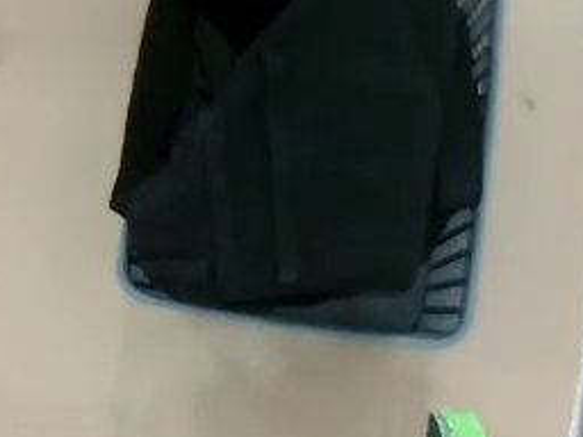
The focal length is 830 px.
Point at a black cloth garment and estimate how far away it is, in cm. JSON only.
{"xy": [306, 119], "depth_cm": 44.8}
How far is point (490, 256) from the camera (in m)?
0.617
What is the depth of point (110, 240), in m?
0.637
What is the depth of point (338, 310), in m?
0.618
